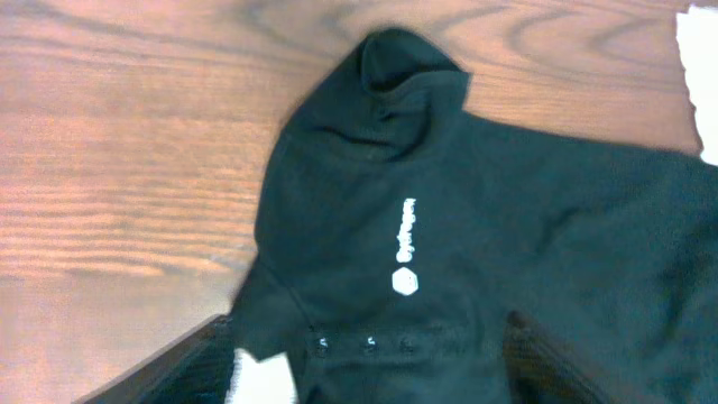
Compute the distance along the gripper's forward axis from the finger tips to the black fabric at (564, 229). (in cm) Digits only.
26.7
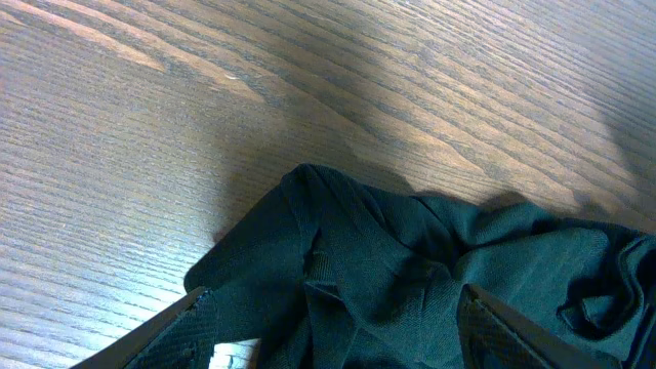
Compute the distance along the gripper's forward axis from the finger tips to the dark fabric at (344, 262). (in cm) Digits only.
7.6
